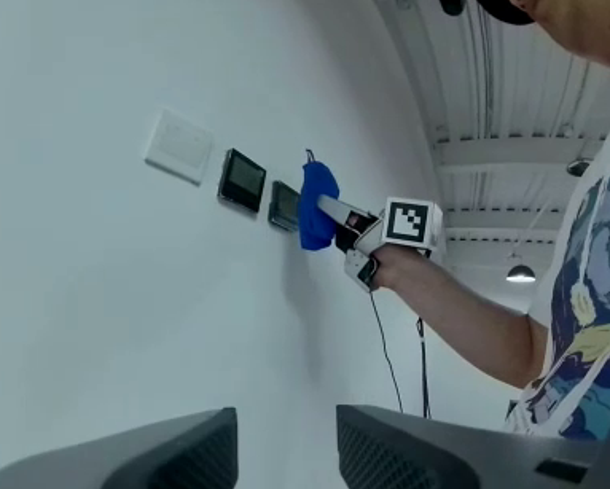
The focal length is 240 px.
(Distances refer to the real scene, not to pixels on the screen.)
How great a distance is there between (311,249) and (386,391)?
1066mm

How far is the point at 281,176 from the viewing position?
19.89 inches

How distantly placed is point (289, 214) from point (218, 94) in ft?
0.846

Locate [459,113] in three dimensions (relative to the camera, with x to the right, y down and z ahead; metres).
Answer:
(1.465, -1.289, 2.048)

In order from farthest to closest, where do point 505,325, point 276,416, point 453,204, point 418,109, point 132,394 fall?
point 453,204 → point 418,109 → point 276,416 → point 505,325 → point 132,394

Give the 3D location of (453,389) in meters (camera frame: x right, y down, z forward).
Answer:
(1.607, 1.450, 2.042)

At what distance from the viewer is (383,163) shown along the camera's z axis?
1.142 m

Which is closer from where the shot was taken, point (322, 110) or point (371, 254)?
point (371, 254)

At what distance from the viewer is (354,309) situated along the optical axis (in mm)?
760

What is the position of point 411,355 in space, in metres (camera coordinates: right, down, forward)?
(0.760, 0.748, 1.490)

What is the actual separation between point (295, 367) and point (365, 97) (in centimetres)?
112.8

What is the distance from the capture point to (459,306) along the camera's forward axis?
302 millimetres

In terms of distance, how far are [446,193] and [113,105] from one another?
15.512ft

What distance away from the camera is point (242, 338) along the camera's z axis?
38.0cm

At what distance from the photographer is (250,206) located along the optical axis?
415mm

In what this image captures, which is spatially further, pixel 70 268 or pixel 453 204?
pixel 453 204

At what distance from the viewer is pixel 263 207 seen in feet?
1.490

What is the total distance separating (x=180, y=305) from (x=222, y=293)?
0.239ft

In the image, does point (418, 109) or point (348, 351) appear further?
point (418, 109)

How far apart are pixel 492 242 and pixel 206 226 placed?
244.60 inches

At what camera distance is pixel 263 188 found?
458 millimetres

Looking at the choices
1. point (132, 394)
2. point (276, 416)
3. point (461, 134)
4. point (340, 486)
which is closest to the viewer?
point (132, 394)

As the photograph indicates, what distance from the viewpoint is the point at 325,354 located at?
59.7 centimetres
